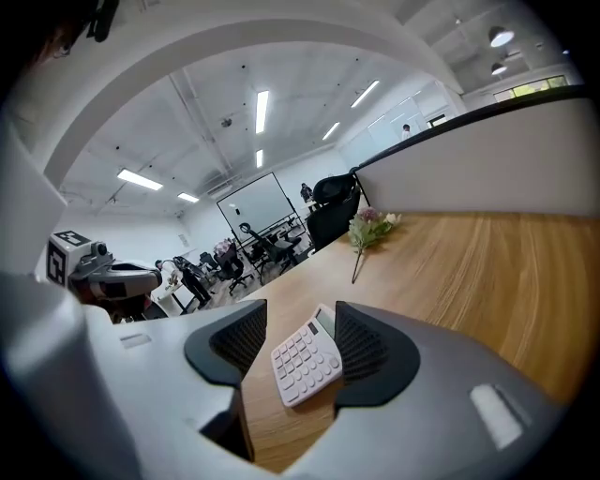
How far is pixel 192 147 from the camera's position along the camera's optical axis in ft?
8.74

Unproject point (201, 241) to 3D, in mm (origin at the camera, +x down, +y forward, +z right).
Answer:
(285, 5144, -4051)

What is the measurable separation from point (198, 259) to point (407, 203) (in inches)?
260.99

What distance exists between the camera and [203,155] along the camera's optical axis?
10.506 ft

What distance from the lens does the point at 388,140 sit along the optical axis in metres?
3.83

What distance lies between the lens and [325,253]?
0.56 meters

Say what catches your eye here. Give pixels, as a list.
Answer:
- calculator (307, 363)

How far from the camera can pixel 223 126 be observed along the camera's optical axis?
196.3 centimetres

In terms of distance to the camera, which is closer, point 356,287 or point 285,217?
point 356,287

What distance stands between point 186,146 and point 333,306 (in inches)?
164.89

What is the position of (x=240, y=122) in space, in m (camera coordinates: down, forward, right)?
(-3.010, 3.036, -1.576)

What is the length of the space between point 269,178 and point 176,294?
4.09 metres

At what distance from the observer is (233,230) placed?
8.114ft

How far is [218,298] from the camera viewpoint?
289.4 cm

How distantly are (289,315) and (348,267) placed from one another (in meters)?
0.21

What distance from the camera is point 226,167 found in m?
4.55

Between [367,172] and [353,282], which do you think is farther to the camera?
[367,172]

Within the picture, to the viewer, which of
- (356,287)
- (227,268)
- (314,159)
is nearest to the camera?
(356,287)
